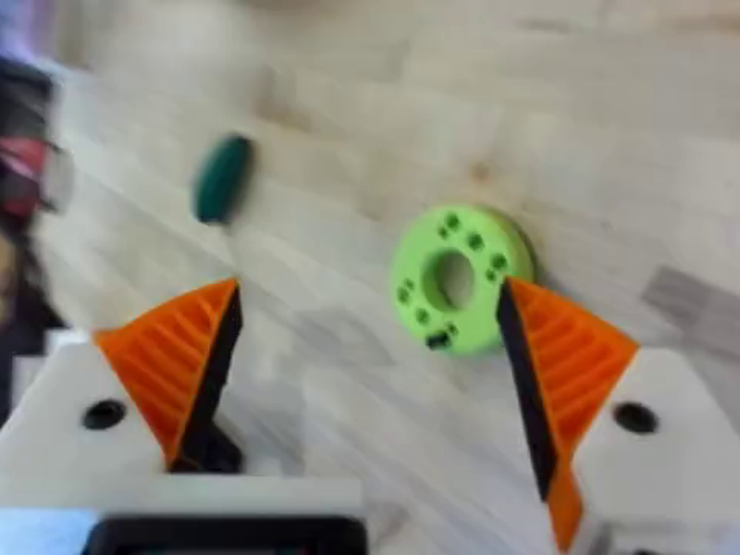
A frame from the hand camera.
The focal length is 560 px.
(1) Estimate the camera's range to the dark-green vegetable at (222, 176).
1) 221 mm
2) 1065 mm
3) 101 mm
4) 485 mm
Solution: 4
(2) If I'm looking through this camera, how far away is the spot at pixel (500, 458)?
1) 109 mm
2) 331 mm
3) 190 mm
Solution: 2
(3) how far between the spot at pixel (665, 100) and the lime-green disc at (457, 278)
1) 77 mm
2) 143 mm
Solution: 2
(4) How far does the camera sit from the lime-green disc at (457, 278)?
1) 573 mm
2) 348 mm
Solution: 2
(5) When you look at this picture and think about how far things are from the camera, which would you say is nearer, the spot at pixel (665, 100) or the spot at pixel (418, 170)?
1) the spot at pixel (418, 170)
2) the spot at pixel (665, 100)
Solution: 2
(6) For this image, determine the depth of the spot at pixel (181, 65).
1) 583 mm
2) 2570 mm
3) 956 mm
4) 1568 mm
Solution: 1
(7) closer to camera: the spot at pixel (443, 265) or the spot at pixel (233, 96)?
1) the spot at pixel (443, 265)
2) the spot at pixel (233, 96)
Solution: 1
